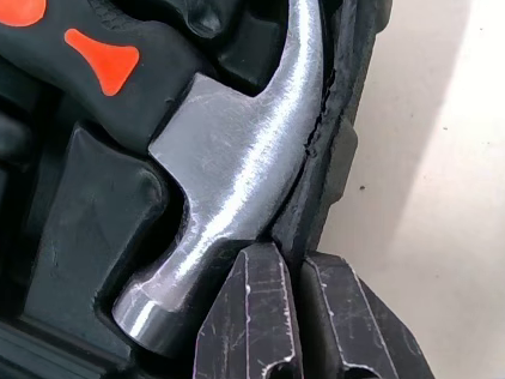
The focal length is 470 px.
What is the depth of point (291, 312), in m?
0.067
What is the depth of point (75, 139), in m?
0.119
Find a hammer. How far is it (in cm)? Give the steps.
Pixel: (237, 166)
Endpoints: (118, 324), (320, 15)
Span in pixels = √((320 − 118)² + (324 − 15)²) = 369 px
Physical span ≈ 7.3 cm
Distance = focal length × physical span ÷ span in pixels = 470 × 7.3 ÷ 369 = 9.3 cm
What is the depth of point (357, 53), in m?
0.091
